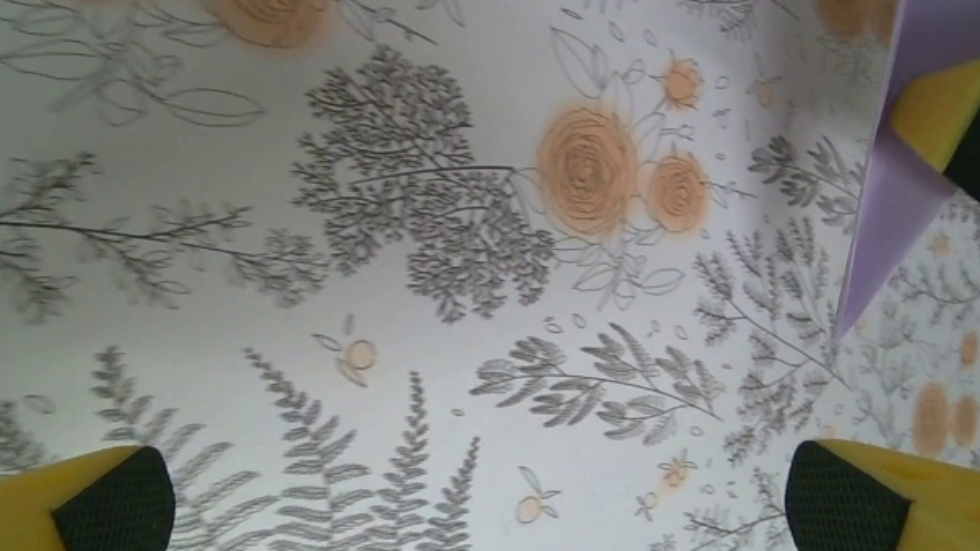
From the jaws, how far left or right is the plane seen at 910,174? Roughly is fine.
My estimate is 0.14 m to the right.
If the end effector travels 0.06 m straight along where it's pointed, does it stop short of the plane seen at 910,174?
Yes
